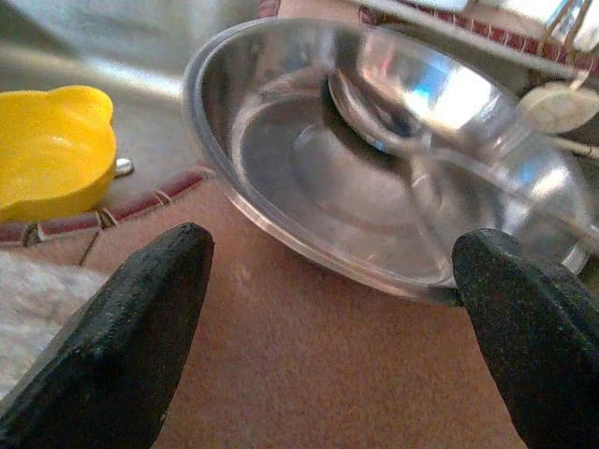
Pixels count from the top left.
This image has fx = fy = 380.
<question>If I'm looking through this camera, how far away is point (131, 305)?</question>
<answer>6.3 cm</answer>
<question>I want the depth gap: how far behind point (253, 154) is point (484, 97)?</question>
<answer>3.2 cm</answer>
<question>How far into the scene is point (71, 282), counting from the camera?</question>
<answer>9.7 cm</answer>
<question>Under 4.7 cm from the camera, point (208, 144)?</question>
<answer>No</answer>
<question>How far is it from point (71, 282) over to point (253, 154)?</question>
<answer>8.2 cm</answer>
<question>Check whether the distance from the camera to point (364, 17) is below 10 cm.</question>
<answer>No</answer>
